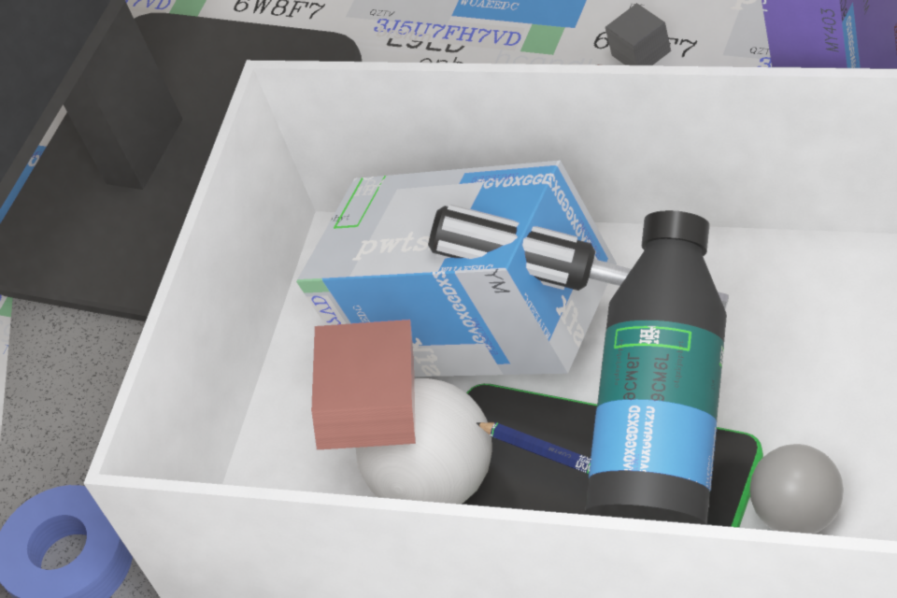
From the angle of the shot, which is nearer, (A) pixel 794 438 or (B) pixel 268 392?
(A) pixel 794 438

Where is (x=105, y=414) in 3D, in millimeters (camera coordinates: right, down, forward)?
(-184, 62, 1126)

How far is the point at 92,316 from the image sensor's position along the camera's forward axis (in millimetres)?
1171

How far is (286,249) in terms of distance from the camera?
3.741 feet

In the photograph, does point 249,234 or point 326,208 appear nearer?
point 249,234

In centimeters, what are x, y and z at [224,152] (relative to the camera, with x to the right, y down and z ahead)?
(-11.3, -7.4, 105.9)

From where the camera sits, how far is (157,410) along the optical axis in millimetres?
1001

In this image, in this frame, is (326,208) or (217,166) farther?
(326,208)

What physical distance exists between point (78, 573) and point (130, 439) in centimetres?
10.4

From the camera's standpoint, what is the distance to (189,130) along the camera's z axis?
123.0cm

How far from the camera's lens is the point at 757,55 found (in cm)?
117.8

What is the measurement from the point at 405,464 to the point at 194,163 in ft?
1.01

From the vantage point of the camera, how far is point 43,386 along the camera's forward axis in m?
1.15

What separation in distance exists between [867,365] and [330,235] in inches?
10.81

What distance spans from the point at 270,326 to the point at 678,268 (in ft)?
0.91

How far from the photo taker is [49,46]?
1084 mm

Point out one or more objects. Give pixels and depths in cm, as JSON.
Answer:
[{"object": "block", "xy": [363, 385], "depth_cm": 96.1}]

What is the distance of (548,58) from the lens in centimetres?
121.4
